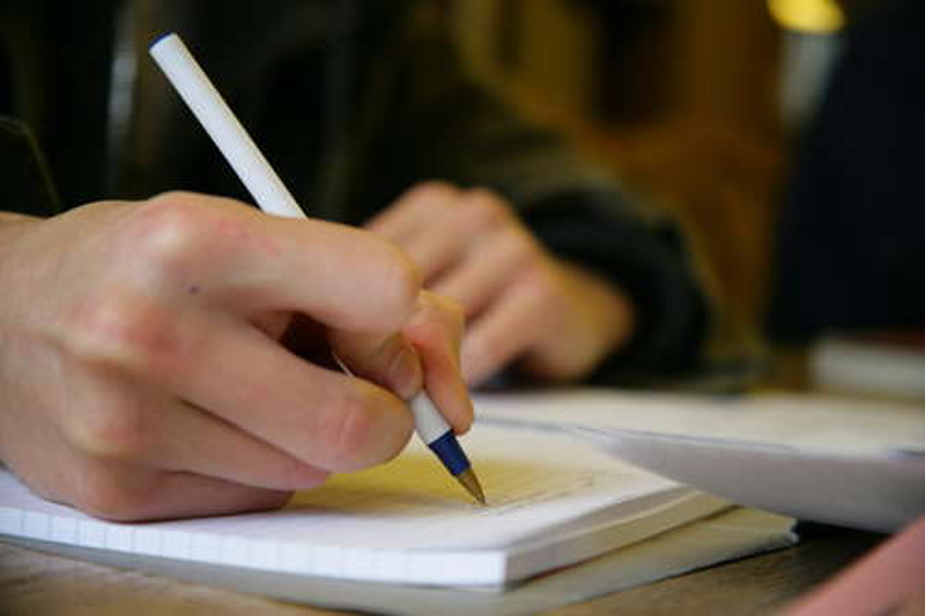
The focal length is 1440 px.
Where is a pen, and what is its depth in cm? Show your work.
Position in the image: (287, 208)
Edges: (161, 37), (483, 504)
Apparent size = √((483 - 161)² + (504 - 37)²) = 567 px
Real size ≈ 13.2 cm
Depth = focal length × real size / apparent size = 1440 × 13.2 / 567 = 33.5 cm
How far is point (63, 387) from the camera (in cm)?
30.7
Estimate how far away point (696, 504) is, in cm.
34.8
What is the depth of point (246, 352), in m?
0.30
